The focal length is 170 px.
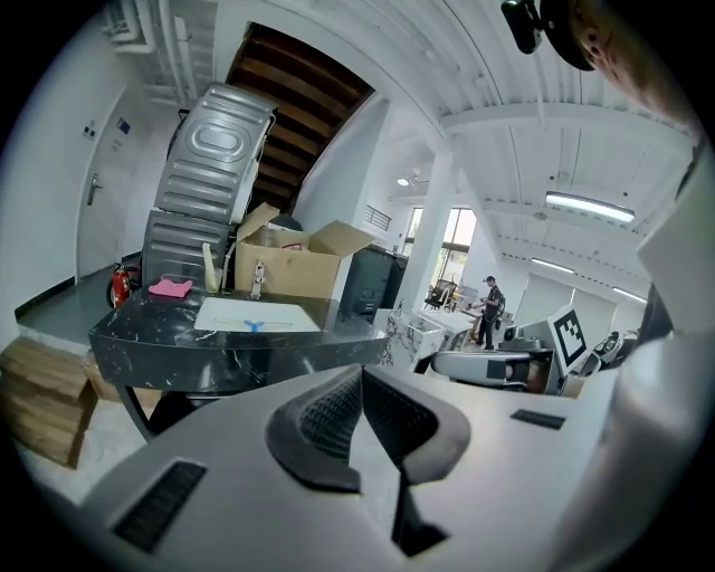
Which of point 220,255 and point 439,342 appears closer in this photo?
point 220,255

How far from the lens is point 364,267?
154.5 cm

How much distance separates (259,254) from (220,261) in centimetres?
34.8

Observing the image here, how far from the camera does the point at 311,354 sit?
496 millimetres

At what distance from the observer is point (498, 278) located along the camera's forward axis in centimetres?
472.4

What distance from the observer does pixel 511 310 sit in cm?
431.6

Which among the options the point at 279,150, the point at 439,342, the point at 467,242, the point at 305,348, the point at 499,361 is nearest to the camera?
the point at 499,361

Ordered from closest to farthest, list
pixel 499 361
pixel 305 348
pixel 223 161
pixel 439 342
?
pixel 499 361, pixel 305 348, pixel 223 161, pixel 439 342

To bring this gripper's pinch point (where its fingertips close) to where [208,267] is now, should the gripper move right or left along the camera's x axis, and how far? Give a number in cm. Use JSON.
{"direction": "left", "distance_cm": 62.9}

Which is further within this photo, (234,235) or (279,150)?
(279,150)

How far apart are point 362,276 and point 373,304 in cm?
37.0

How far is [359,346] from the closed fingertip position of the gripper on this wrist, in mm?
545

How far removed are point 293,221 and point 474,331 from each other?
421.6 centimetres

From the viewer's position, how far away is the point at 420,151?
3.482 metres

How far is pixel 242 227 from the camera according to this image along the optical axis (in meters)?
0.874

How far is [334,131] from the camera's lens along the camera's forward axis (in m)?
1.447

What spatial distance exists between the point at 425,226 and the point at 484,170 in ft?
4.823

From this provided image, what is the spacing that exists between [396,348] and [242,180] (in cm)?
150.1

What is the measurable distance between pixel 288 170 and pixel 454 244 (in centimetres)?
599.2

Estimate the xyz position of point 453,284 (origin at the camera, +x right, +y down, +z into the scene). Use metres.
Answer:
(2.095, 0.005, 3.424)

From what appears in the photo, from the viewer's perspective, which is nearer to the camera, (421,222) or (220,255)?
(220,255)

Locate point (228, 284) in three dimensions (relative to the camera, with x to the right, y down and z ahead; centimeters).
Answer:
(-82.0, 0.2, 91.3)

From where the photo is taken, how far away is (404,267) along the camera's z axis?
199.6cm

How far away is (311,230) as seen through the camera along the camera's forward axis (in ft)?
5.970

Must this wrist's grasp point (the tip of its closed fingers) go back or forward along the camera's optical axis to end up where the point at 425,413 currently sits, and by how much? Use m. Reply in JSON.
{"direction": "back", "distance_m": 0.055}

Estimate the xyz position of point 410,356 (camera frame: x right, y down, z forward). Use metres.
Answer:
(0.365, 0.507, 1.086)

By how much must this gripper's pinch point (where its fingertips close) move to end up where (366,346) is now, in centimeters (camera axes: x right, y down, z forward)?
(2.8, 19.9, 54.1)
